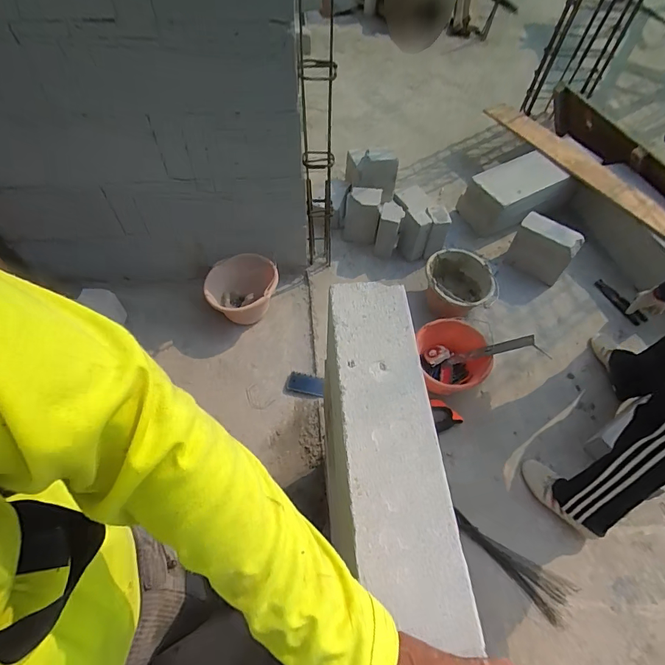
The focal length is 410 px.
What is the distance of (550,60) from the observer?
1.990 meters

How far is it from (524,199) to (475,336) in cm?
71.0

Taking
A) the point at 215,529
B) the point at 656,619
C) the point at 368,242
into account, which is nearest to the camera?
the point at 215,529

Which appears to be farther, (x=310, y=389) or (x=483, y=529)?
(x=310, y=389)

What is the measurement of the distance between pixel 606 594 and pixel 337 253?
1.404 meters

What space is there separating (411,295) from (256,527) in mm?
1397

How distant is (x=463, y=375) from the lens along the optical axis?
134.4 centimetres

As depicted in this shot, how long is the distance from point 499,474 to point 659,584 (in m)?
0.471

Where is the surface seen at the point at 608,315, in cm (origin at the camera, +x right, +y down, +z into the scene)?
(109.5, -6.6, 160.7)

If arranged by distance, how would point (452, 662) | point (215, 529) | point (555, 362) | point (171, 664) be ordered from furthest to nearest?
1. point (555, 362)
2. point (171, 664)
3. point (452, 662)
4. point (215, 529)

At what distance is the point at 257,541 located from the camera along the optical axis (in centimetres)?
25.2

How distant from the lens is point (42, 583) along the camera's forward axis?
310mm

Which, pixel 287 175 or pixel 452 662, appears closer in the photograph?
pixel 452 662

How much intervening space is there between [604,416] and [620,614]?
1.856ft

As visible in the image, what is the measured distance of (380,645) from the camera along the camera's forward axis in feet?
0.894

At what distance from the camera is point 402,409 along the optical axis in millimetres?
431

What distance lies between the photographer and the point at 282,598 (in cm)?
25.5

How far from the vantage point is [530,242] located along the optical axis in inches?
62.25

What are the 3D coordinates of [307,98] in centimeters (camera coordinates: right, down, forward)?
(-7.0, -66.4, 114.8)

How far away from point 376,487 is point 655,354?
4.380 ft

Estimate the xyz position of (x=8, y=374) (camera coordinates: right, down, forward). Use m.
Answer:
(-0.133, 0.017, 0.167)

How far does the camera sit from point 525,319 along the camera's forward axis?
1587mm

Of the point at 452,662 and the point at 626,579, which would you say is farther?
the point at 626,579
